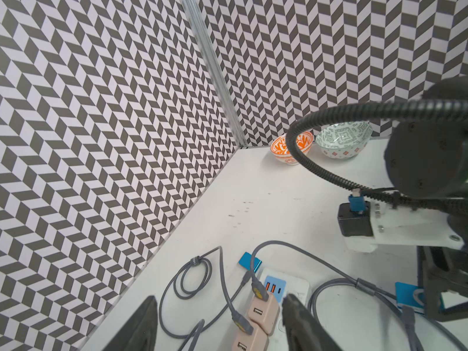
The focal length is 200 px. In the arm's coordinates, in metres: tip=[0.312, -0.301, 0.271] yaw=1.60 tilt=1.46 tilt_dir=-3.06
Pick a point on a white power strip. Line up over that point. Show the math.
White power strip: at (298, 285)
Spot straight below the gripper: below the picture
Error right in the picture ≈ 0.039 m
Error up in the picture ≈ 0.127 m
Picture right, in the arm's axes = (cos(yaw), sin(yaw)) = (cos(1.60), sin(1.60)) = (-0.029, 1.000)
Picture up, in the arm's axes = (-sin(yaw), cos(yaw)) = (-1.000, -0.029)
Move = error right × picture right + error up × picture up = 0.039 × (-0.029, 1.000) + 0.127 × (-1.000, -0.029) = (-0.128, 0.035) m
Target = tip + move = (0.312, -0.301) + (-0.128, 0.035) = (0.184, -0.266) m
Length of the move = √((-0.128)² + 0.035²) = 0.133 m
Lined up to begin with (within 0.02 m)? 0.133 ≥ 0.02, so no
